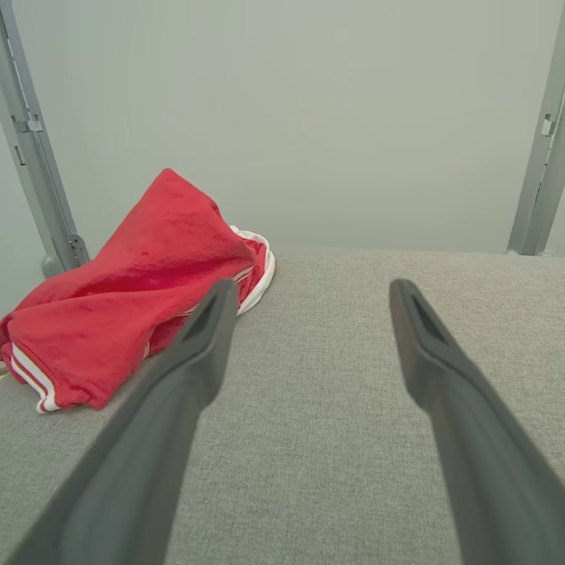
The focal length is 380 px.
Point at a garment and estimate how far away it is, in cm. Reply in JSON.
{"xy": [132, 314], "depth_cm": 30.0}
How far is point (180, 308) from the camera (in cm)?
30.6
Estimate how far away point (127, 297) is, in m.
0.310
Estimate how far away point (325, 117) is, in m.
0.712
